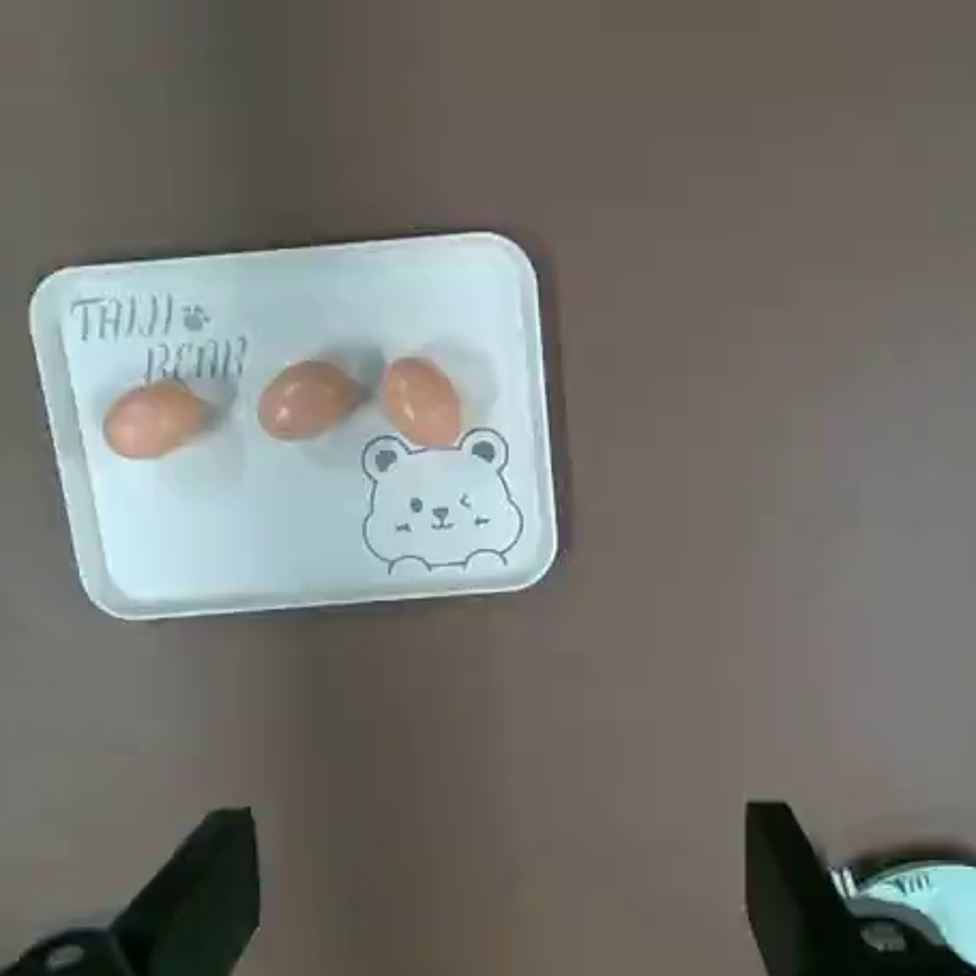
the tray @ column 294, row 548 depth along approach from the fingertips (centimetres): 38
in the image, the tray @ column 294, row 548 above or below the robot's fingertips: above
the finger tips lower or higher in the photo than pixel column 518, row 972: higher
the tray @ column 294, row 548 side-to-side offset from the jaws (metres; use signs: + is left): 0.16
